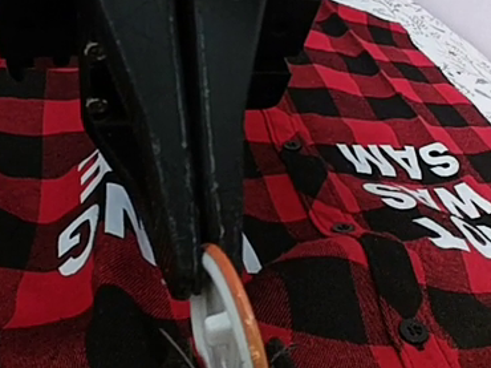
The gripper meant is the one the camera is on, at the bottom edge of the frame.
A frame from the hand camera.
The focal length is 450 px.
Compute the x-y correction (tool frame, no approach) needed to point the gripper at the brooch at (232, 346). (Unit: cm)
Answer: right 0.1 cm; up 2.4 cm
